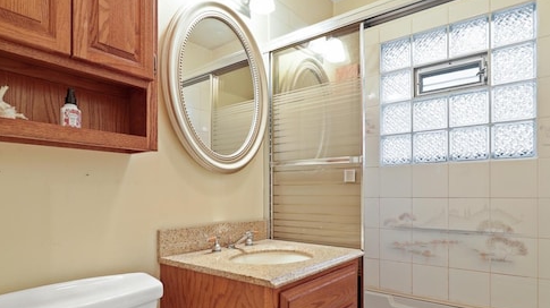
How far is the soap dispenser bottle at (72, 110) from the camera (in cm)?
95.7
